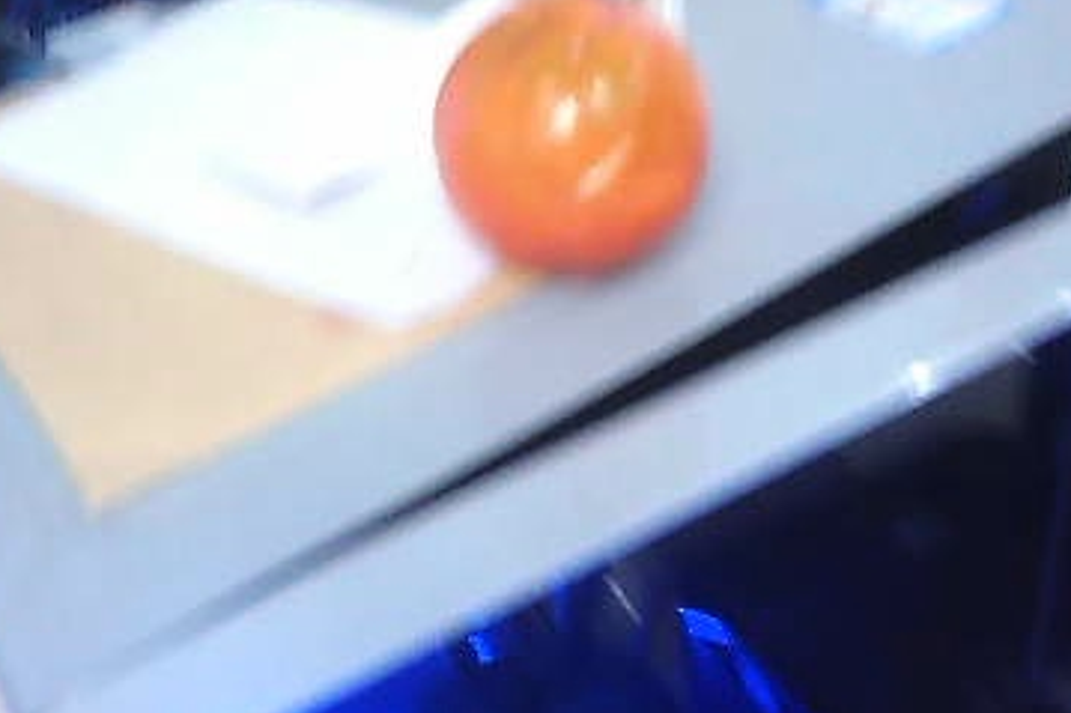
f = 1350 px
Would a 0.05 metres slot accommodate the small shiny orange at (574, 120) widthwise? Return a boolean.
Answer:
False
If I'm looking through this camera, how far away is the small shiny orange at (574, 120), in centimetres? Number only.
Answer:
34
